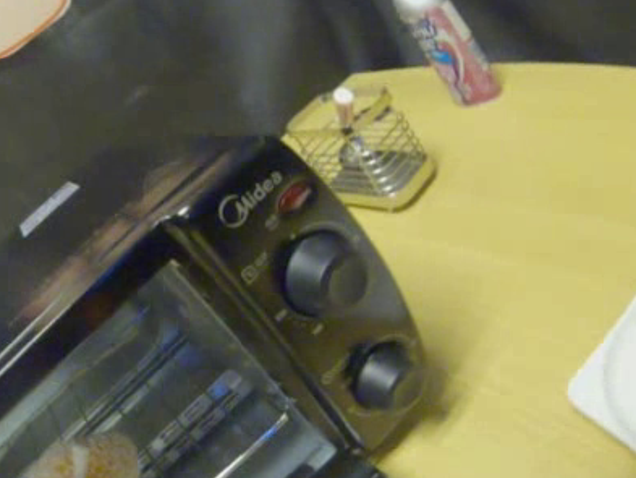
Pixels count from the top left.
The bottle at (444, 36) and the spot at pixel (487, 161): distance?
Roughly 16.9 centimetres in a straight line.
Tell me how far into the scene the black toaster oven at (306, 282) sits, measured from the camera.
The camera is 19.8 centimetres from the black toaster oven at (306, 282).
How far away from the viewer does the bottle at (444, 36) sit?
52.6 centimetres, roughly.
What distance is the spot at pixel (128, 140) from the camera at?
It's 65.4 centimetres away.
Is the spot at pixel (549, 336) less than 10 centimetres away from where the picture was taken?
No.
How much deeper does the spot at pixel (442, 294) sit in the image than the spot at pixel (107, 459)?
Close to 18.1 centimetres.
